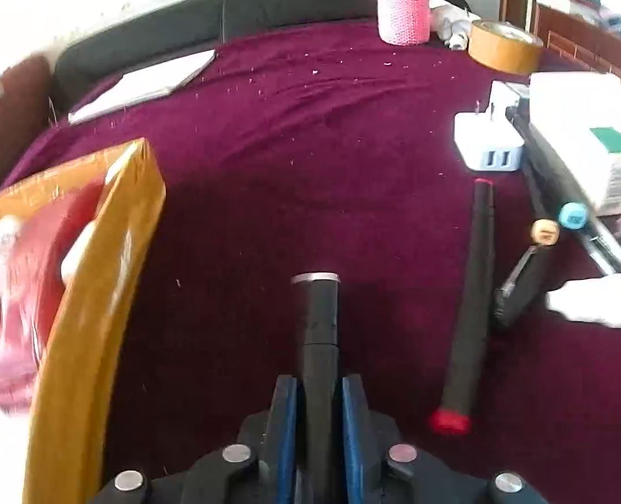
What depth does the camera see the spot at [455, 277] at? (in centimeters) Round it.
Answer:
16 centimeters
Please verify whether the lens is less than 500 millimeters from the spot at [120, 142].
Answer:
Yes
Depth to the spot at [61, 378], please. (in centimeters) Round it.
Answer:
10 centimeters
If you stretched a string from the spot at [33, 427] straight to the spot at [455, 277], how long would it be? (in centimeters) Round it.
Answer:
19 centimeters
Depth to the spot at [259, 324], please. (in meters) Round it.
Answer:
0.16 meters
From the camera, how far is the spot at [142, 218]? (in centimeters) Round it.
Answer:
19 centimeters
